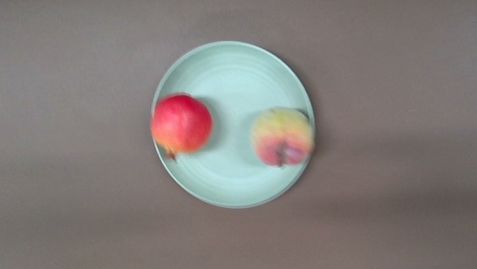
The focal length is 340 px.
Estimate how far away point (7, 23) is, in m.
0.48
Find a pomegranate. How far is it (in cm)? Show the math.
Position in the image: (181, 120)
Edge pixels: (151, 134), (208, 112)
Span in the image = sqrt((208 - 151)**2 + (134 - 112)**2) = 61 px
Real span ~ 7.9 cm
Distance = focal length * real span / span in the image = 340 * 7.9 / 61 = 44.0 cm
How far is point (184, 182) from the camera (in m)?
0.49
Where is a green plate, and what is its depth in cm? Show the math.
Position in the image: (238, 79)
Edge pixels: (233, 42), (233, 207)
Span in the image = 207 - 42 = 165 px
Real span ~ 22.6 cm
Distance = focal length * real span / span in the image = 340 * 22.6 / 165 = 46.6 cm
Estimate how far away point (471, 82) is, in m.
0.44
